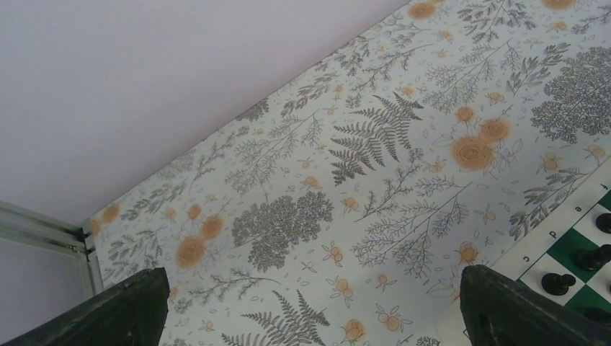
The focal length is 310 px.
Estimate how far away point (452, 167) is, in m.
0.360
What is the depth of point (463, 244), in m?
0.319
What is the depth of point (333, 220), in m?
0.367
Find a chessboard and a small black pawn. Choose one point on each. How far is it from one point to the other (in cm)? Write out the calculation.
Chessboard: at (556, 261), depth ≈ 29.0 cm
Small black pawn: at (556, 282), depth ≈ 27.5 cm
Gap in the image plane ≈ 1.9 cm
Depth gap = 29.0 − 27.5 = 1.5 cm
Distance = √(gap in the image plane² + depth gap²) = √(1.9² + 1.5²) = 2.4 cm
